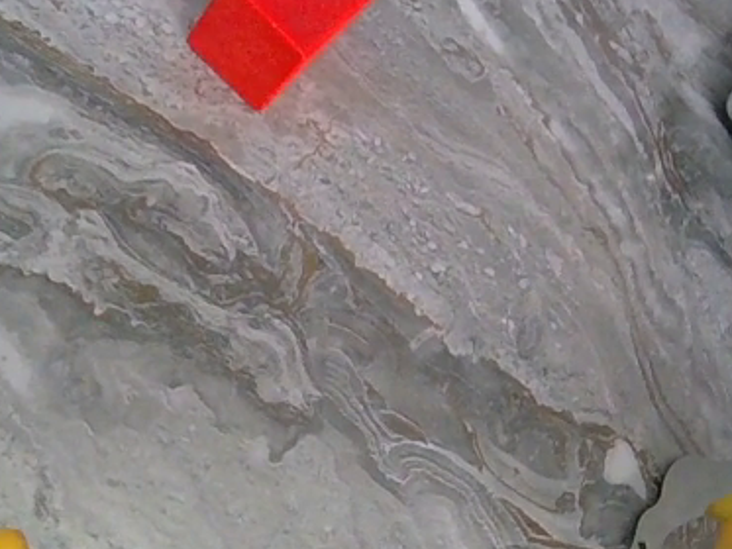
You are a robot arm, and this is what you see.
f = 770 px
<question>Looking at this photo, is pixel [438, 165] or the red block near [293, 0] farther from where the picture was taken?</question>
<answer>Pixel [438, 165], it's more distant.</answer>
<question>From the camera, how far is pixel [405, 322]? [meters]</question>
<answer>It's about 0.231 meters away.</answer>
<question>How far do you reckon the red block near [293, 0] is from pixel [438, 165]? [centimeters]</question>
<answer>Best guess: 8.1 centimeters.</answer>
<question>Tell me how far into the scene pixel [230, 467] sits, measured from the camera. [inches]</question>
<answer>I'd say 7.3 inches.</answer>
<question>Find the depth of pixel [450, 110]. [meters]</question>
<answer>Depth: 0.279 meters.</answer>
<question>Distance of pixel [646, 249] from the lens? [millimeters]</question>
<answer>Depth: 320 millimeters.</answer>
